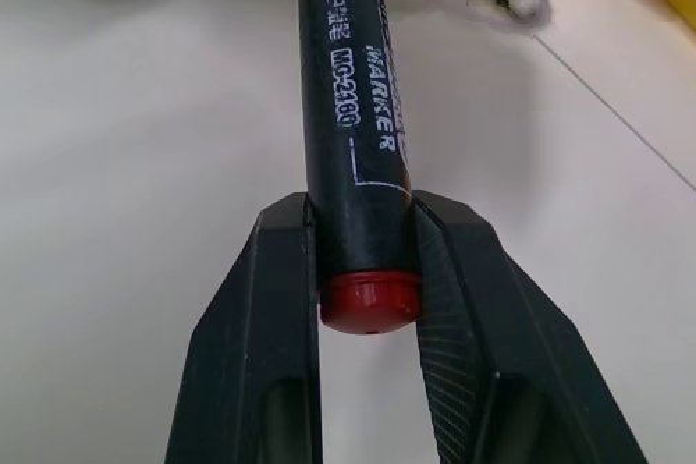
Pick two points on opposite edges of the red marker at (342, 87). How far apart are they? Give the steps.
Real span ≈ 1.8 cm
Endpoints: (302, 92), (396, 82)
Span in pixels = √((396 - 302)² + (92 - 82)²) = 95 px
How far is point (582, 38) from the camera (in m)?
0.294
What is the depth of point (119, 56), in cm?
19.6
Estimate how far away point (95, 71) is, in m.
0.190
